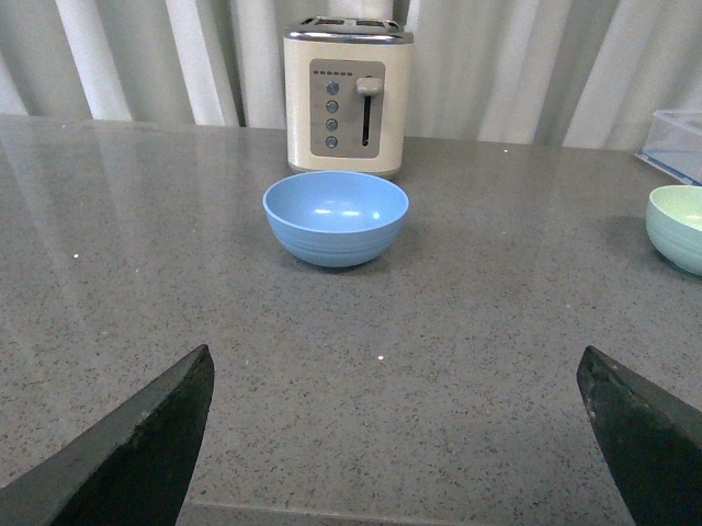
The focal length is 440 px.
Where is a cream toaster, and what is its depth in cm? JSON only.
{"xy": [347, 65], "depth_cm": 48.3}
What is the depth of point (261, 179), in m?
0.590
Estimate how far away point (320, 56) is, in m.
0.480
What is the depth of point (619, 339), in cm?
33.9
